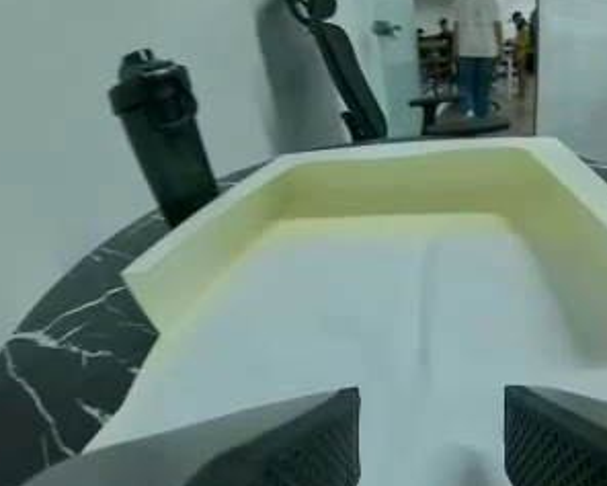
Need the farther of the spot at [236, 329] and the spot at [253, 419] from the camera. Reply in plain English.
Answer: It's the spot at [236, 329].
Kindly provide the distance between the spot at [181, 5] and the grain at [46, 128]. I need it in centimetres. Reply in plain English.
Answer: I'd need a view that shows the grain, and this one doesn't.
